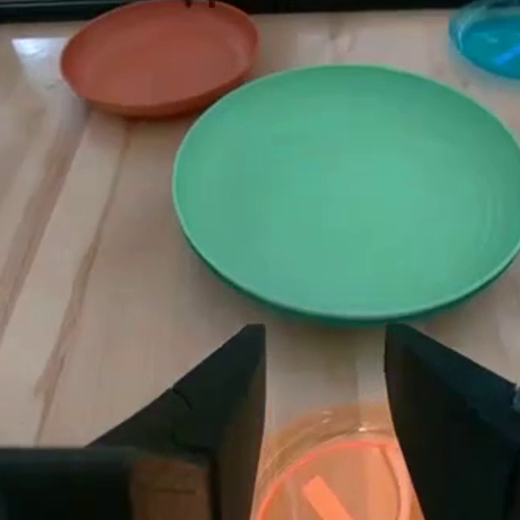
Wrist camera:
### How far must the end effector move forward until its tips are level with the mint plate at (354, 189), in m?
0.288 m

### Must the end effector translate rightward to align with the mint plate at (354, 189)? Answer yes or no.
Yes

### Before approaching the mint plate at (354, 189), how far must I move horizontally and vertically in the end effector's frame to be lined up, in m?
Right: 0.051 m / down: 0.032 m

